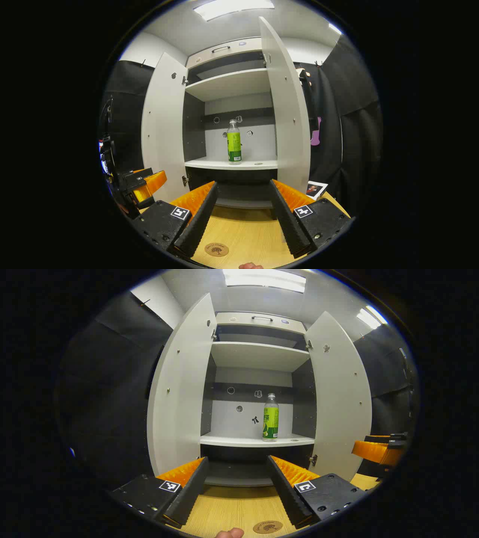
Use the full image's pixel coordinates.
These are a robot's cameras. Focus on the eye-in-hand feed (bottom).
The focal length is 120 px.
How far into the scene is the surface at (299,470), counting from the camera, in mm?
Looks like 97 millimeters.
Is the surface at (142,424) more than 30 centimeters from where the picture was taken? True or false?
True
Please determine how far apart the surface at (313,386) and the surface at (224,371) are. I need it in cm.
They're about 48.1 centimeters apart.
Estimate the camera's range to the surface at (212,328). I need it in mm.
It's about 402 millimeters away.
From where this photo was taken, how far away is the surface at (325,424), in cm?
Somewhere near 34.8 centimeters.
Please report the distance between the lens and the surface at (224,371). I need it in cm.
66.6 centimeters from the camera.
